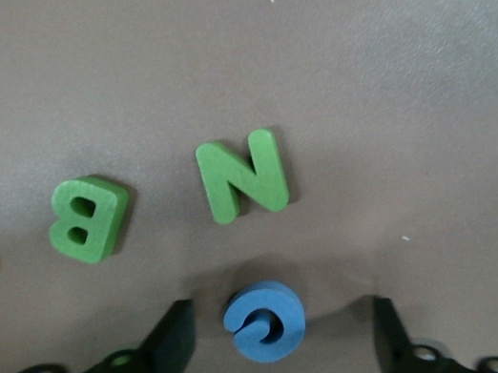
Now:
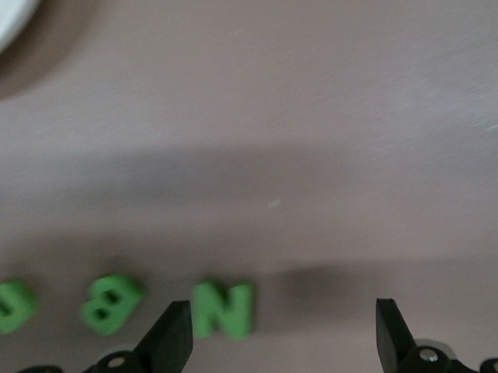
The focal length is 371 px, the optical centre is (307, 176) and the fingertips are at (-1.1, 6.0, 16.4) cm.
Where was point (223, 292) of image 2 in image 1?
[239, 153]
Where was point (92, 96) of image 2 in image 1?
out of view
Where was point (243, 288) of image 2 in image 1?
[264, 134]
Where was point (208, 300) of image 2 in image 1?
[222, 160]
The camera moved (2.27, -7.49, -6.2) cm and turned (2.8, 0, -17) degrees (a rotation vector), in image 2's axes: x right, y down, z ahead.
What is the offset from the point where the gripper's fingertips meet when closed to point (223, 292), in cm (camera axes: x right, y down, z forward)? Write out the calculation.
Match in image 1: (239, 153)
Lens distortion: small
With the camera's turn undone = (239, 153) rotated by (-2.8, 0, 17) degrees = (246, 152)
Shift in y = 152 − 292 = -140 px
Pixels from centre = 152 − 176 = -24 px
Depth = (focal length × move down − pixels from centre × move ahead) / shift = (371 × (-7.49) − (-24) × (-6.2)) / (-140) = (-2778.79 − 148.8) / (-140) = -2927.59 / (-140) = 20.9 cm
Right of the camera = (x − centre x) × depth / focal length = (223 − 307) × 20.9 / 371 = -4.7 cm
Down from the camera = (y − centre y) × depth / focal length = (292 − 176) × 20.9 / 371 = 6.5 cm
Offset = (right, down, depth) − fingertips = (-4.7, 6.5, 20.9) − (-1.1, 6.0, 16.4) = (-3.6, 0.5, 4.5) cm
Between the fingers? no
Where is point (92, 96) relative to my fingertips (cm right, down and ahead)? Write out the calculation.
Match in image 1: out of view, so can't triangulate
Depth by eye ≈ 20.4 cm
Right of the camera ≈ -12.0 cm
Down from the camera ≈ -4.4 cm
Offset = (right, down, depth) − fingertips = (-12.0, -4.4, 20.4) − (-1.1, 6.0, 16.4) = (-10.9, -10.4, 4.0) cm
Between the fingers? no
